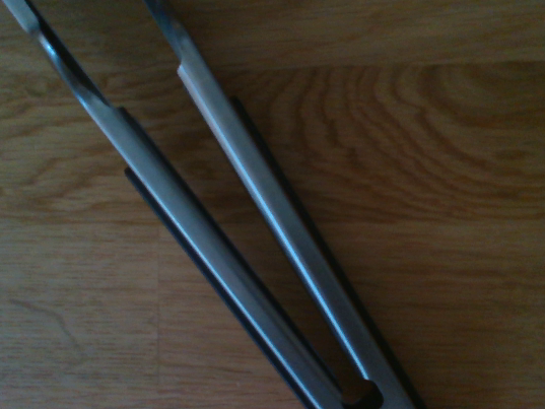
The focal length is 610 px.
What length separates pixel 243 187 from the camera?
20.1cm

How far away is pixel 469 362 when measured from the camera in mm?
194

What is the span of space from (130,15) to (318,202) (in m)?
0.087

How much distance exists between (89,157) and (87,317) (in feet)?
0.170

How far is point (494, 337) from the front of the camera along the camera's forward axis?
194 millimetres

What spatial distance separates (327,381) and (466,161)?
81mm

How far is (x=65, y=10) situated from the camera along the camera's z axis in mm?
205

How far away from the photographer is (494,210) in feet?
0.642

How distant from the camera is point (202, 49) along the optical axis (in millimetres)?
202

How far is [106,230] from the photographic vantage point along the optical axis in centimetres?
20.2

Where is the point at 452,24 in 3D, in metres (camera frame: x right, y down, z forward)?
(0.058, -0.058, 0.198)

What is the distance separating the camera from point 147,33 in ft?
0.668

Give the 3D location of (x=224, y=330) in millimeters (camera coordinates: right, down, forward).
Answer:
(-15, 41, 199)

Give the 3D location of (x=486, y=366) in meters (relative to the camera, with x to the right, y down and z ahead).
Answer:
(0.067, 0.051, 0.194)

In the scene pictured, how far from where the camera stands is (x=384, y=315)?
196 mm

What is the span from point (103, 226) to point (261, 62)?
7.4 centimetres

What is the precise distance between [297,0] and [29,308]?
0.132 metres

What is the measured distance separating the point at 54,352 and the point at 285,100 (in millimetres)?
110
